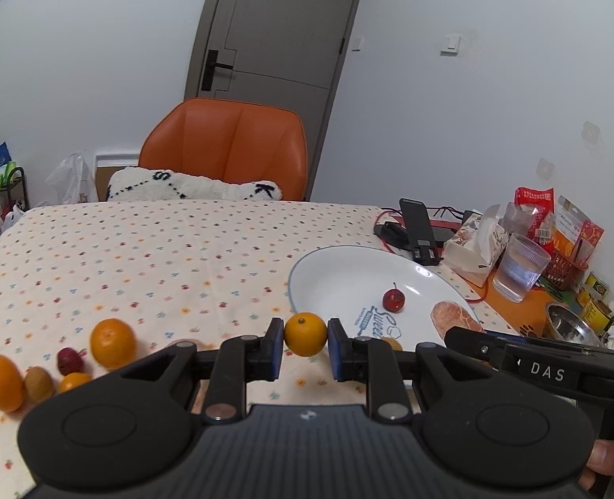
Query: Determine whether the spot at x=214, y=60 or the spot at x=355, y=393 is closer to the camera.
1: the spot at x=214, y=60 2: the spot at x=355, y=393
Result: 2
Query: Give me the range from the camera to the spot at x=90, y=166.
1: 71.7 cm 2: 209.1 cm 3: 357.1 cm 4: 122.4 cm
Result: 4
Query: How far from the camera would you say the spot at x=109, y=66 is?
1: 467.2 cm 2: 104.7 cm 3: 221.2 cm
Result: 2
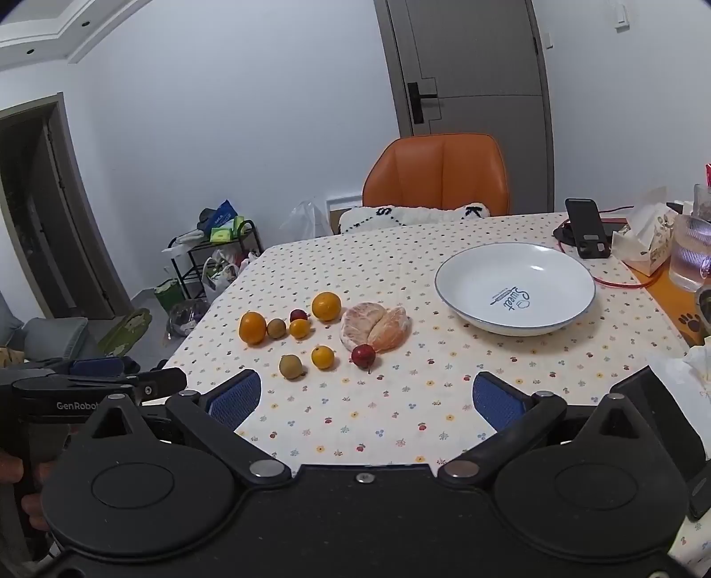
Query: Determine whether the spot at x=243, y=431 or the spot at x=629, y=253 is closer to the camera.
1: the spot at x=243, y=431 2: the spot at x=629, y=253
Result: 1
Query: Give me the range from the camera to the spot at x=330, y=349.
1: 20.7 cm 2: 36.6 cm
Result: 2
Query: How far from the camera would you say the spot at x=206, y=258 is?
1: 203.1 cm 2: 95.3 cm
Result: 1
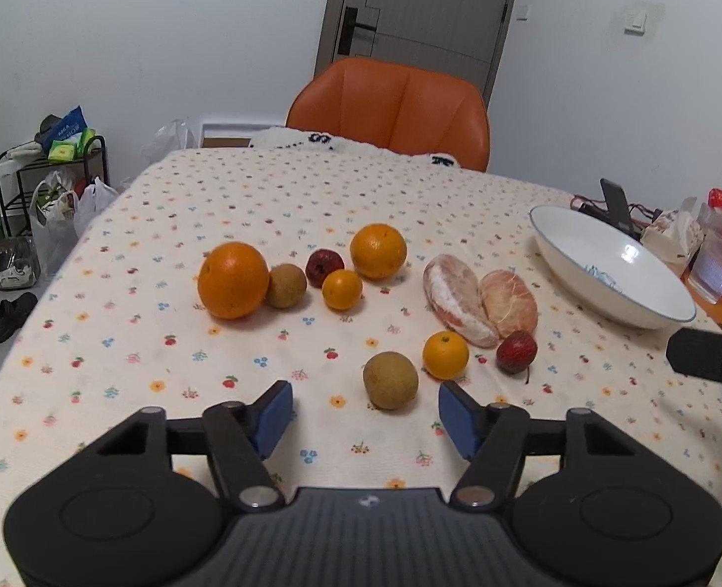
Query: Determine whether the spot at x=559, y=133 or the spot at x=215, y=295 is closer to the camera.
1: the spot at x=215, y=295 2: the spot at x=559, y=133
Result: 1
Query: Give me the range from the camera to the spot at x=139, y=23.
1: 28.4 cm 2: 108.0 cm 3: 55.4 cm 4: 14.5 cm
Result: 2
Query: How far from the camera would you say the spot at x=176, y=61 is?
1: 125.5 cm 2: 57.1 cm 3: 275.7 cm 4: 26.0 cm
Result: 1
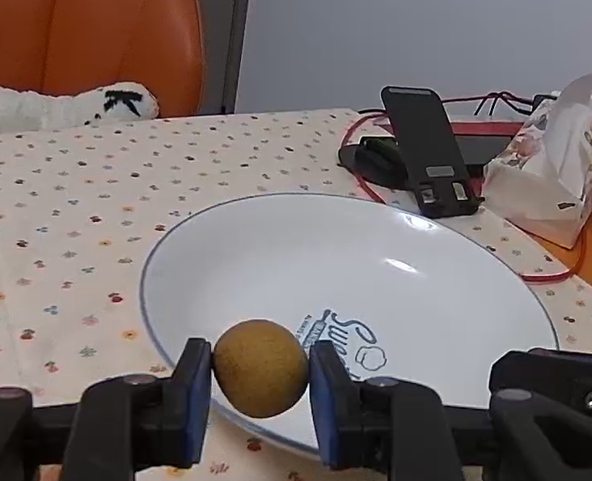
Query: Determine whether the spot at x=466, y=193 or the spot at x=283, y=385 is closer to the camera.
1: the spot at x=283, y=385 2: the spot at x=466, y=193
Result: 1
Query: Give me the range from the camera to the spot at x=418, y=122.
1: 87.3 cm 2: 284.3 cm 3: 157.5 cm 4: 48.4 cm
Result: 4
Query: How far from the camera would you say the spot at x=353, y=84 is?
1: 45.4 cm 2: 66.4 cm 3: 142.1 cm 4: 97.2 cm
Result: 3
